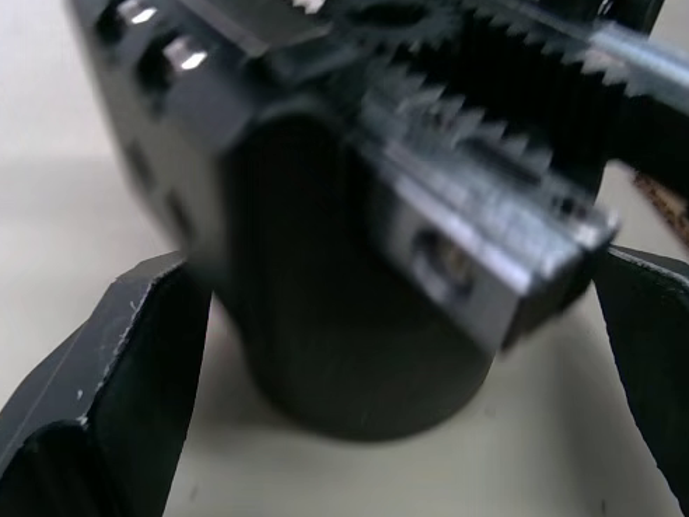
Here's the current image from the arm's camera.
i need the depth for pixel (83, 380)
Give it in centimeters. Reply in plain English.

The estimated depth of pixel (83, 380) from the camera is 6.3 cm.

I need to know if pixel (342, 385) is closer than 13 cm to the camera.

Yes

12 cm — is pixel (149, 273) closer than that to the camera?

Yes

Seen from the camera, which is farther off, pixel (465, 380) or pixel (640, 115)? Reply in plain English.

Between pixel (465, 380) and pixel (640, 115), the one lying at greater depth is pixel (465, 380).

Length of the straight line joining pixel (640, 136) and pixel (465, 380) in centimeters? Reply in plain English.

The 3D distance between pixel (640, 136) and pixel (465, 380) comes to 4.5 cm.

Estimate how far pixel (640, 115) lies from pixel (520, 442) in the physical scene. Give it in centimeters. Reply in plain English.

As the crow flies, pixel (520, 442) to pixel (640, 115) is 5.4 cm.

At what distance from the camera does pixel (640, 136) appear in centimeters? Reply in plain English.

Pixel (640, 136) sits 6.1 cm from the camera.

